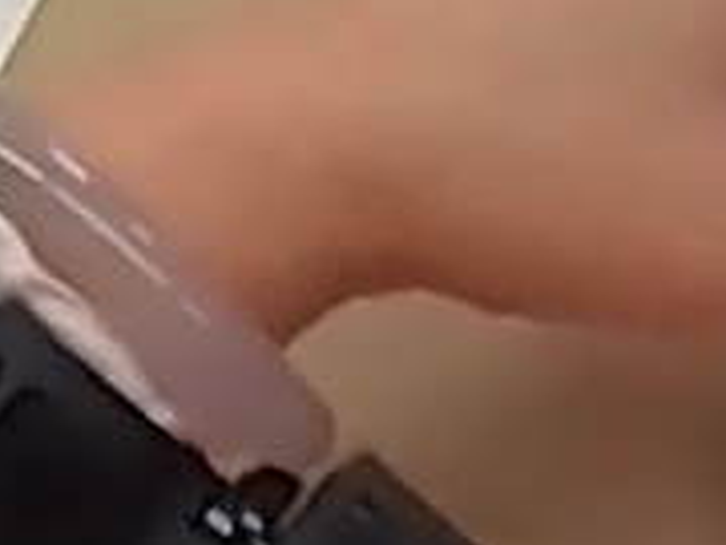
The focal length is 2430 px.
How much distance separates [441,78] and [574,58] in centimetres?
1.8

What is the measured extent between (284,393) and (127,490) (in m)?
0.025

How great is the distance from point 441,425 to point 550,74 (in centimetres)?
8.1

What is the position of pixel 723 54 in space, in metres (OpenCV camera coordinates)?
(0.047, -0.028, 0.315)

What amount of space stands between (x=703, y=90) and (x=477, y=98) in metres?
0.032

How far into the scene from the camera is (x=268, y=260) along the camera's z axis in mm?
305

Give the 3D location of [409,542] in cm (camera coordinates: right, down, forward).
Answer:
(0.6, 3.6, 32.7)

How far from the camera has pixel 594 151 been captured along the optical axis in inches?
12.16

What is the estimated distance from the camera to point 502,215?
30.7 cm

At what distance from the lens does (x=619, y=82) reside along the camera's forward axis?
310mm

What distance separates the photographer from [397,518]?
0.325 meters

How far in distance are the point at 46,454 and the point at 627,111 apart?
3.33 inches

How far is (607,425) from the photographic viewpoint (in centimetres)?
37.4

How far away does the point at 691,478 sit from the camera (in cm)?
37.3

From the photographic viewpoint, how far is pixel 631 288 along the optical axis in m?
0.313

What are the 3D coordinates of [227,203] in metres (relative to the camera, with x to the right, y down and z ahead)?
(-0.016, -0.008, 0.299)

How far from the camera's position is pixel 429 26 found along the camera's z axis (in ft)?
1.002
